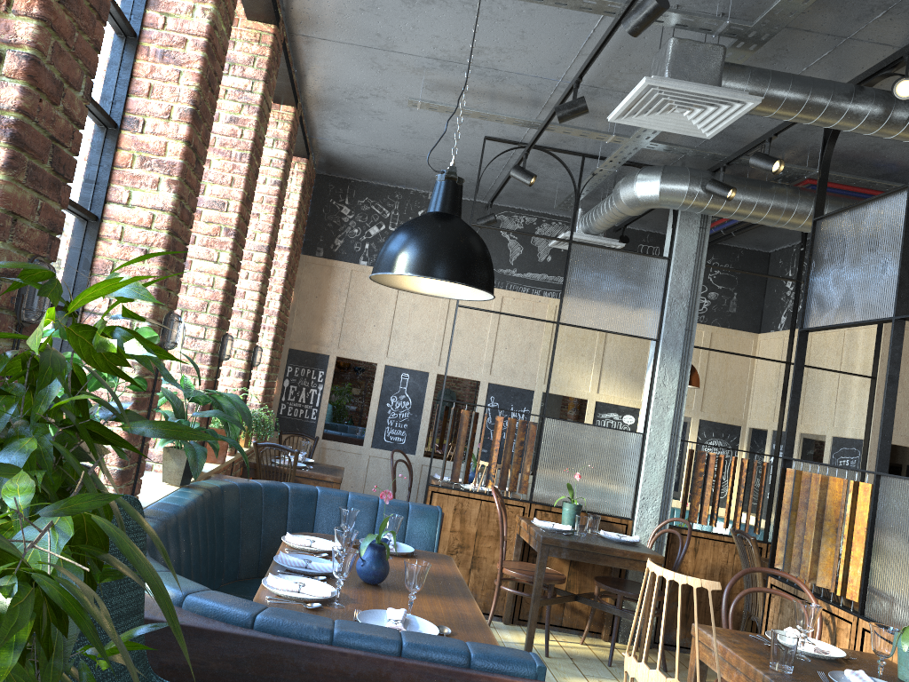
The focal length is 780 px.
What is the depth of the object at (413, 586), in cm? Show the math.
Endpoints: (410, 559), (410, 613)
Real span: about 18.4 cm
Span in the image = 613 - 559 = 54 px
Distance from the camera = focal length * real span / span in the image = 780 * 18.4 / 54 = 265.8 cm
